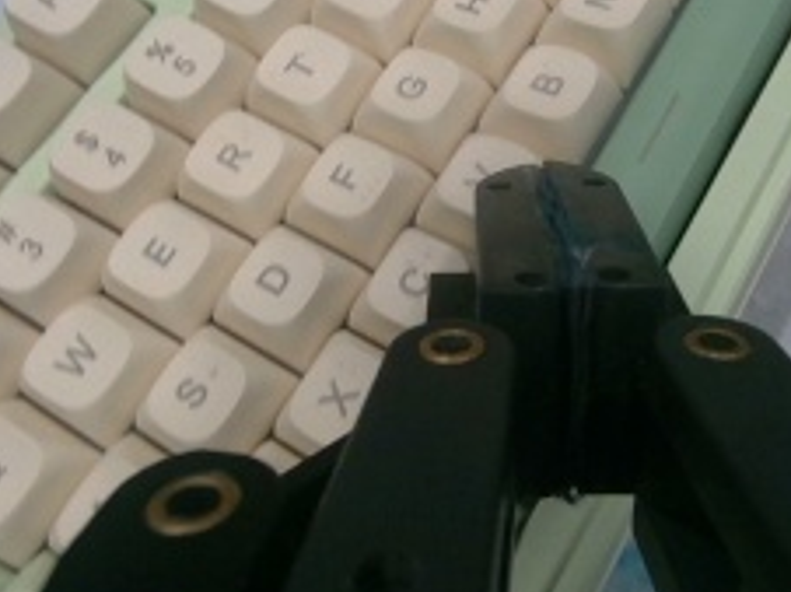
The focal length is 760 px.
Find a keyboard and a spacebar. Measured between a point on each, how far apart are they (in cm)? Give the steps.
Keyboard: at (99, 278), depth ≈ 11.7 cm
Spacebar: at (698, 85), depth ≈ 11.7 cm
Difference across the image ≈ 9.7 cm
Depth difference = 11.7 - 11.7 = 0.0 cm
Distance = √(difference across the image² + depth difference²) = √(9.7² + 0.0²) = 9.7 cm
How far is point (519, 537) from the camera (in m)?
0.098
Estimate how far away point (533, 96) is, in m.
0.117
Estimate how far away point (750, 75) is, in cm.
11.9
